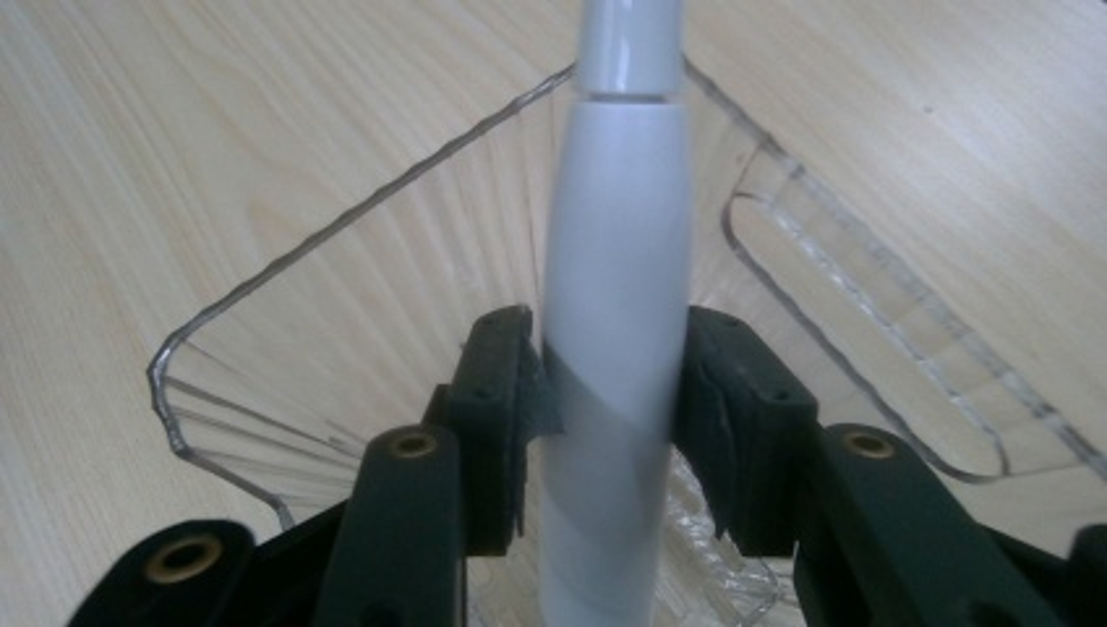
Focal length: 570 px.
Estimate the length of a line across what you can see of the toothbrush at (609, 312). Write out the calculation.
Physical span ≈ 2.2 cm
Edges: (543, 311), (684, 315)
Span in pixels = √((684 - 543)² + (315 - 311)²) = 141 px
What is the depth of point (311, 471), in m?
0.179
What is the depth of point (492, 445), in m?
0.072
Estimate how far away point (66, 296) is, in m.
0.201
